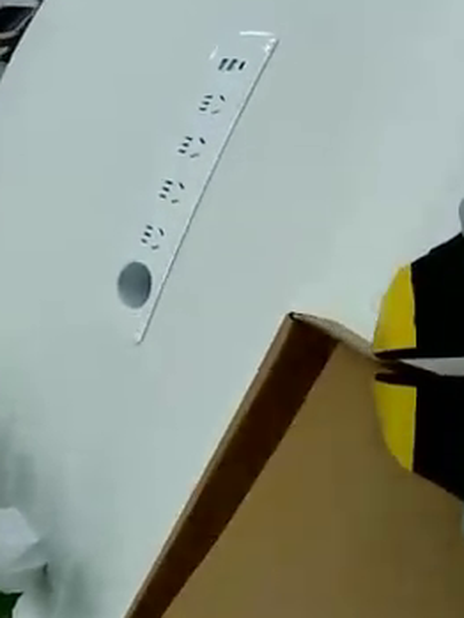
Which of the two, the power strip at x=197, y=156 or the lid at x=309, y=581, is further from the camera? The power strip.
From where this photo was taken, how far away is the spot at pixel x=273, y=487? 17.0 centimetres.
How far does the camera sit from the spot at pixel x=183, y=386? 28.9 centimetres.
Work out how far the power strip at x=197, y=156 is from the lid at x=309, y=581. 30.4 centimetres.
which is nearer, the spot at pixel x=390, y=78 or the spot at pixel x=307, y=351 The spot at pixel x=307, y=351.
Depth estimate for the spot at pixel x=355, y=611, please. 13.3 centimetres.
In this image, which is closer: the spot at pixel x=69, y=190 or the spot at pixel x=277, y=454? The spot at pixel x=277, y=454.
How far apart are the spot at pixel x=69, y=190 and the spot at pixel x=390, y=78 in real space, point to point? 33.3 centimetres.
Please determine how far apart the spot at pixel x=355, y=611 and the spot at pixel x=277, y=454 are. 9.6 centimetres.
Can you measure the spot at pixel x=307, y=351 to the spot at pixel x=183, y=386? 15.9 centimetres.
